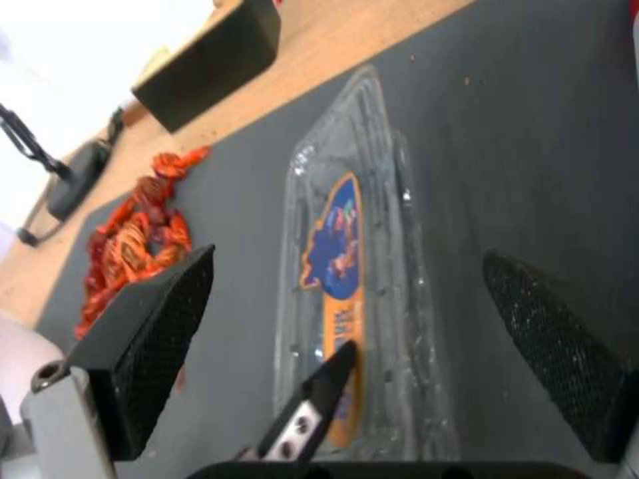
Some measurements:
Query: What's the spatial distance between point (519, 170) and point (113, 270) (m)? Number only.
Result: 0.447
Query: How far do you reckon point (250, 289) is from point (170, 304) (m)? Number only.
Result: 0.217
Query: For point (170, 304) and point (152, 20), whose distance to the camera is larger?
Result: point (152, 20)
Query: farther from camera: point (124, 243) than point (560, 355)? True or false?
Result: True.
